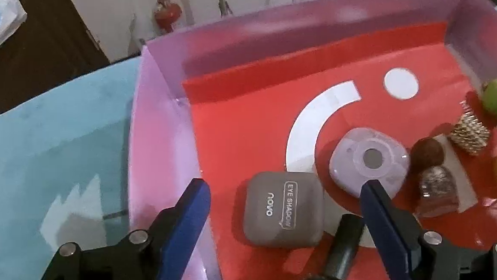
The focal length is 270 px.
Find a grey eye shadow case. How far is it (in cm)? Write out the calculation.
Position in the image: (284, 204)
Endpoints: (245, 209), (323, 210)
Size in pixels = √((323 − 245)² + (210 − 209)²) = 78 px
Physical size ≈ 4.7 cm
Depth = focal length × physical size ÷ size in pixels = 270 × 4.7 ÷ 78 = 16.3 cm
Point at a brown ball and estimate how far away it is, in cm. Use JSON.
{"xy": [427, 153], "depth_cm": 16.1}
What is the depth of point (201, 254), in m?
0.150
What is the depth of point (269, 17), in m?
0.184
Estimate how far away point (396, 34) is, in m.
0.220
